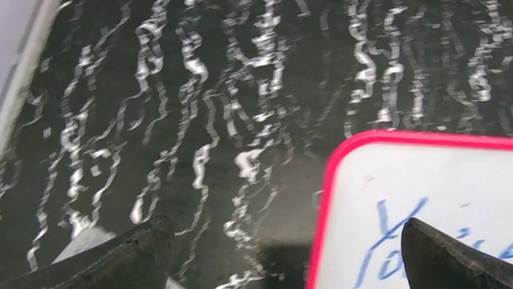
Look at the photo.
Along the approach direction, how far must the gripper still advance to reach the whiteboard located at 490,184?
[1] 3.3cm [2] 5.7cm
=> [2]
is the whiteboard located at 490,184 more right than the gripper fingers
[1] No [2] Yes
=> [2]
